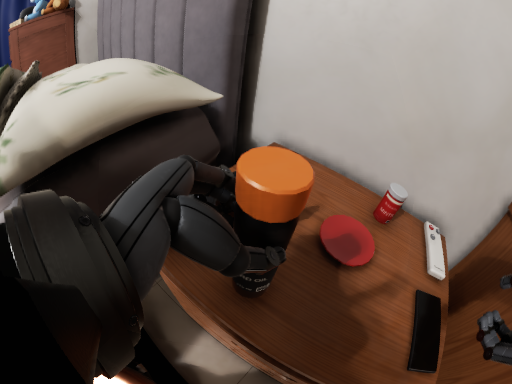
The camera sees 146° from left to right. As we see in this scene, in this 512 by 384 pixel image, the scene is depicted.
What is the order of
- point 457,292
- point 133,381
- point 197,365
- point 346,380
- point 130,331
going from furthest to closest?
1. point 197,365
2. point 457,292
3. point 133,381
4. point 346,380
5. point 130,331

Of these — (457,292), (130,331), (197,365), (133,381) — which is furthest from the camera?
(197,365)

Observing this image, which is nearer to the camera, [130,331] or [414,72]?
[130,331]

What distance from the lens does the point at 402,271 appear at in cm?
28.2

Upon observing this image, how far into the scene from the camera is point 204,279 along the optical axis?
249 mm

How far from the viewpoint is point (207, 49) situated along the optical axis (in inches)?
16.56

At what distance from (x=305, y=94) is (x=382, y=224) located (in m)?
0.358

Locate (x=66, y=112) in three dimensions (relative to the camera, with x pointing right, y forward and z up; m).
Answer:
(-0.270, 0.178, 0.113)

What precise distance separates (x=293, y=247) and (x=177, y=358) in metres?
0.632

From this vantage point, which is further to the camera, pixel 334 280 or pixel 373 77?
pixel 373 77

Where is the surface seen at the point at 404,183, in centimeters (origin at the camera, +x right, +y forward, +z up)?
(36.7, 40.2, 2.1)

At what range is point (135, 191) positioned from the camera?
0.231 feet

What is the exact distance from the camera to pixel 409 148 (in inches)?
14.09

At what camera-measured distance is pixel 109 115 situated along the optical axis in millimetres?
228

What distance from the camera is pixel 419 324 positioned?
19.4cm

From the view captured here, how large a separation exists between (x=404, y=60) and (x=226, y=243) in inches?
18.58

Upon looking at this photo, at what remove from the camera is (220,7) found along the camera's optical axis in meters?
0.331

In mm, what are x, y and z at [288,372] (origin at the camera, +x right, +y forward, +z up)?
(47, 207, -264)

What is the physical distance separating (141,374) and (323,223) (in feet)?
1.979

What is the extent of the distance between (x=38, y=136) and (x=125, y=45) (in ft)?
2.740

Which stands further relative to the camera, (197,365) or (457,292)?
(197,365)

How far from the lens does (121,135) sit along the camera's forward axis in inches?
13.34

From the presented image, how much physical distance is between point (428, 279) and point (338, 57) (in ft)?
1.671
